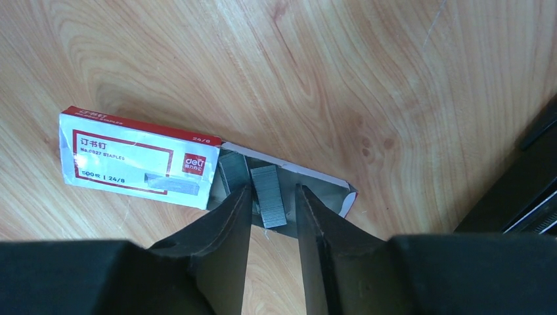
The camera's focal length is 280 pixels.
### The flat white-and-red cardboard staple box near (138, 161): left or right of the hand?
[a] right [b] left
b

### To get my fingers lined up with the grey slide-out inner tray near (322, 187), which way and how far do I move sideways?
[a] left: 29 millimeters [b] right: 29 millimeters
b

### Distance of the flat white-and-red cardboard staple box near (138, 161) from the lens?
[a] 61 millimeters [b] 29 millimeters [c] 14 millimeters [d] 127 millimeters
d

